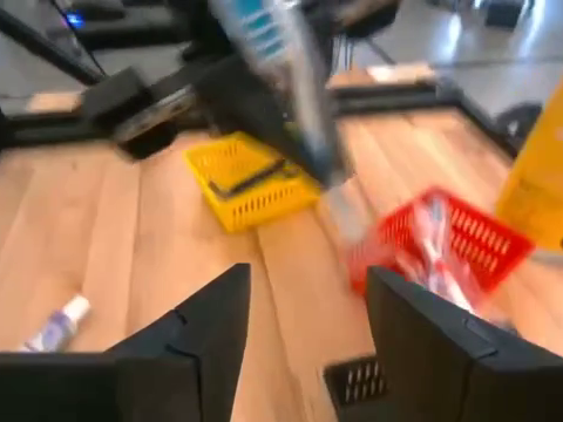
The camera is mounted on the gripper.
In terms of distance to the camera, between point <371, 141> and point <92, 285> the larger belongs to point <371, 141>.
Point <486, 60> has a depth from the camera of 3.16m.
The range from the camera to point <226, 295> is 0.08m.
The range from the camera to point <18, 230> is 0.43m.
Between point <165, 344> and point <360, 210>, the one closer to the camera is point <165, 344>.
